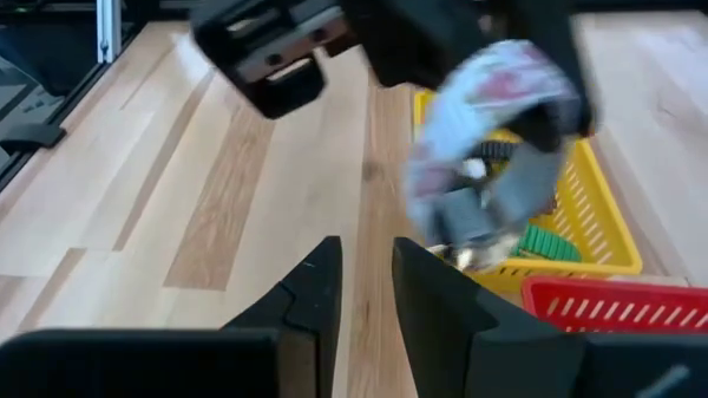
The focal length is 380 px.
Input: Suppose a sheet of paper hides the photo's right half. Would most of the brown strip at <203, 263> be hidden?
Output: no
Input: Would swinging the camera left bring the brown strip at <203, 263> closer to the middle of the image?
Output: yes
